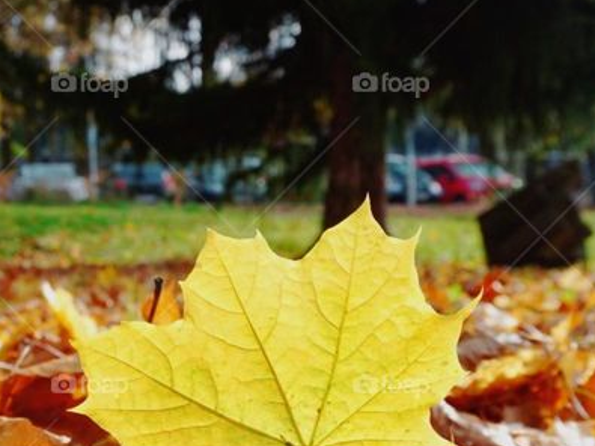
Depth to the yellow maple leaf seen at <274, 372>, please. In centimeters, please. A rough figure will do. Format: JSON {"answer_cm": 56}
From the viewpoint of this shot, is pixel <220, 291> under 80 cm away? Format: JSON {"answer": true}
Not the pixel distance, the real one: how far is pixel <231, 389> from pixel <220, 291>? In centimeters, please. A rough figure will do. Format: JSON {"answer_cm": 3}
